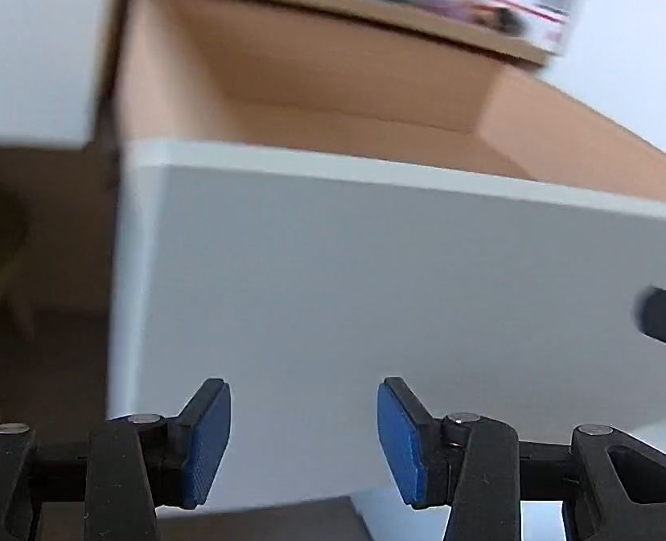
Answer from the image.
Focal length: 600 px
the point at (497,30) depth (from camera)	627mm.
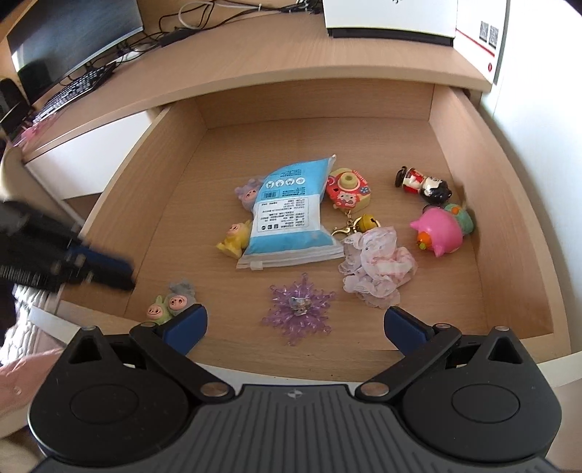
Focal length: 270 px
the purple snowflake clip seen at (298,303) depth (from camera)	283mm.
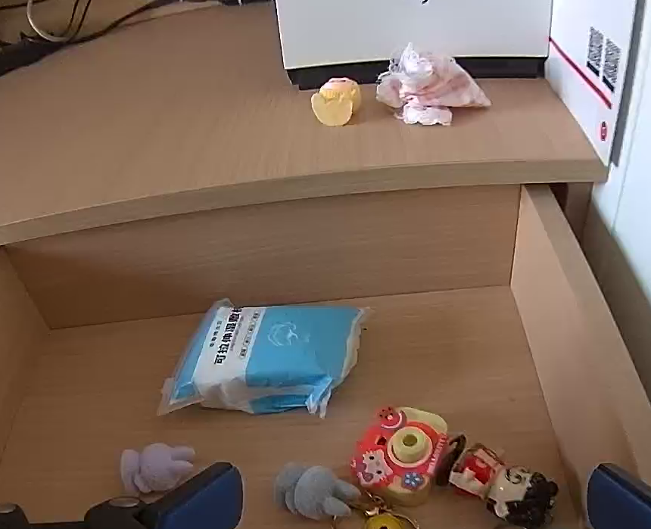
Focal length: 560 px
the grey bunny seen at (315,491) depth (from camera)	312mm.
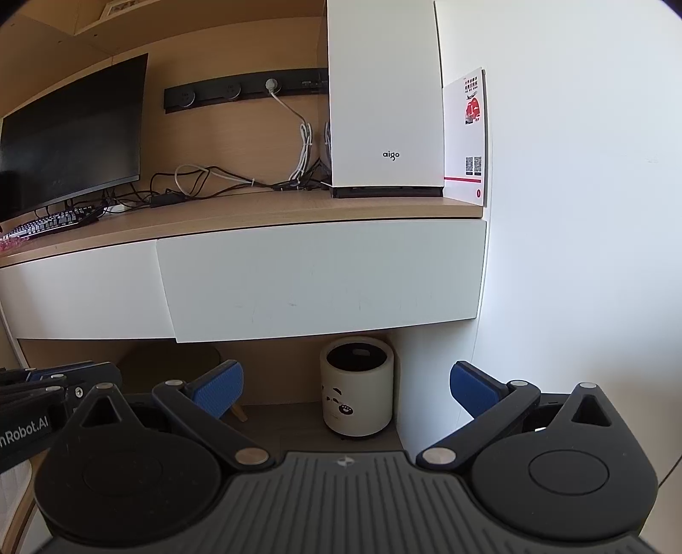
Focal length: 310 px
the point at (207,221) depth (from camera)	470mm.
